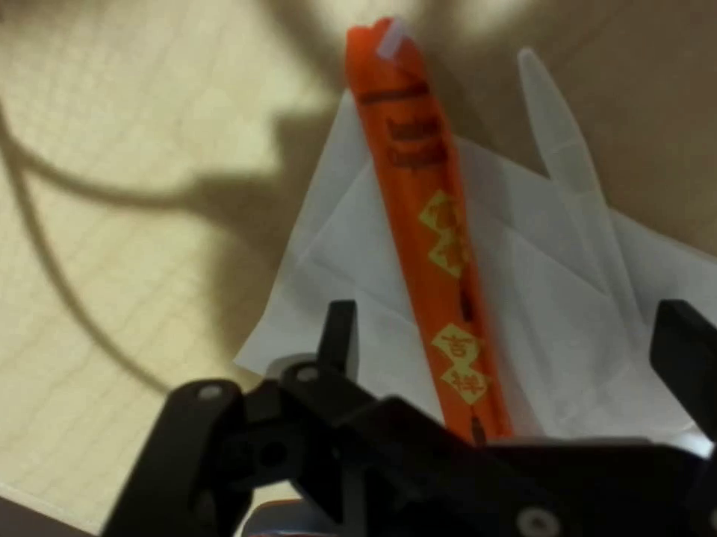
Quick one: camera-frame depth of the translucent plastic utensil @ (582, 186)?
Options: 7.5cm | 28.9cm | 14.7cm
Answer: 14.7cm
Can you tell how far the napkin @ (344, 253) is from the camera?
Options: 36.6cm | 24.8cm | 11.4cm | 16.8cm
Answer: 16.8cm
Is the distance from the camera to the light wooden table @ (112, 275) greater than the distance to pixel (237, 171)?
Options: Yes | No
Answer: Yes
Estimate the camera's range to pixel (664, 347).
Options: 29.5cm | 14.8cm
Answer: 14.8cm
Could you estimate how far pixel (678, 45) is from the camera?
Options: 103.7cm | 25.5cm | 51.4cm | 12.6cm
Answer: 12.6cm
